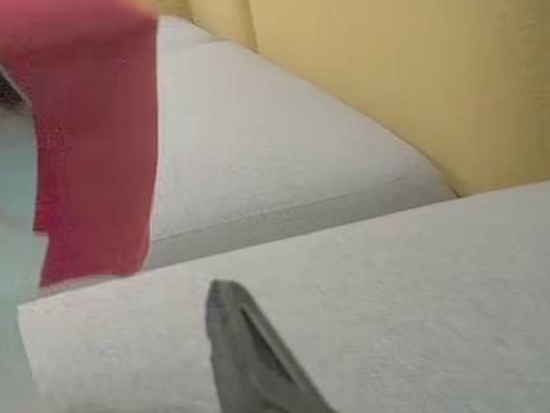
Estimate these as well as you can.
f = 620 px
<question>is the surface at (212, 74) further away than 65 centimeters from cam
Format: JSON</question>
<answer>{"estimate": true}</answer>
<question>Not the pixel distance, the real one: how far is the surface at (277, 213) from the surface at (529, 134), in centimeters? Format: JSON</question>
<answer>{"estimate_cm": 21.5}</answer>
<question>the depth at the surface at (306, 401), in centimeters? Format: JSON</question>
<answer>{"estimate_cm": 8.4}</answer>
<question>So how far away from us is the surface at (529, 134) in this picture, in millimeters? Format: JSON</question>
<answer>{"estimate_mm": 612}</answer>
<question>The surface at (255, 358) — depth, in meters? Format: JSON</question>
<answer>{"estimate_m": 0.090}</answer>
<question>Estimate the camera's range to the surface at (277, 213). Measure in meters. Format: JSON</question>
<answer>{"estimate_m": 0.602}</answer>
